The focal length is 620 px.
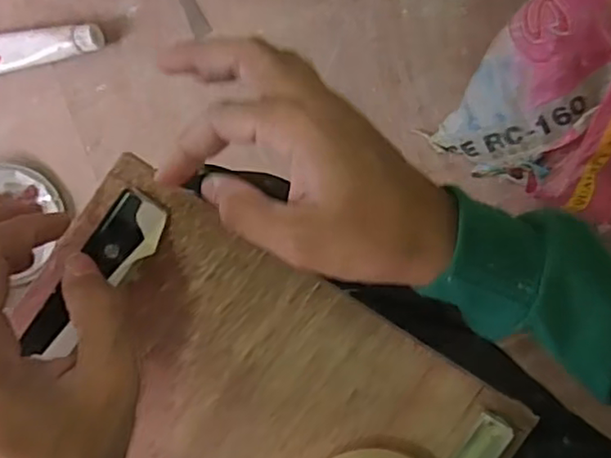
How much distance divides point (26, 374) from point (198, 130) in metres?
0.123

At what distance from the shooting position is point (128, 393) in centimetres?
28.7

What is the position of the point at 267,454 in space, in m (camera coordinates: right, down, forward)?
(-0.019, 0.131, 0.369)

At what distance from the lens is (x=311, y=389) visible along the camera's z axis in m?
0.364

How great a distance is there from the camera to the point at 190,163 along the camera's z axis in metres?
0.306

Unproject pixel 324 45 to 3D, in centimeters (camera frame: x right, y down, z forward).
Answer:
(2.8, -23.8, 80.6)

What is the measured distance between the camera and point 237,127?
0.945 feet

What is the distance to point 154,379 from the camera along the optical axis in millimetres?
366

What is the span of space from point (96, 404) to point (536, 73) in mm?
546

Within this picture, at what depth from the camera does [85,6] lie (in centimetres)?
82.8

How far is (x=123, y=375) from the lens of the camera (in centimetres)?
28.5

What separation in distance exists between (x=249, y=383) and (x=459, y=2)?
0.564m

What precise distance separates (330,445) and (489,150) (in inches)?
18.09

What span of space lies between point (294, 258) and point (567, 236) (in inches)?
5.24

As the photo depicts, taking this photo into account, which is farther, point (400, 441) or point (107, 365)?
point (400, 441)

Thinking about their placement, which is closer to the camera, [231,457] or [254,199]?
[254,199]

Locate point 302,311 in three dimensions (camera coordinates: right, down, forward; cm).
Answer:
(0.0, 4.7, 35.8)

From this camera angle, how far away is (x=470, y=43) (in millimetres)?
739

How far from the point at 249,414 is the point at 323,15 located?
0.577 m

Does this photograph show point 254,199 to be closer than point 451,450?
Yes

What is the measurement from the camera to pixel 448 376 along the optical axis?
36.2cm
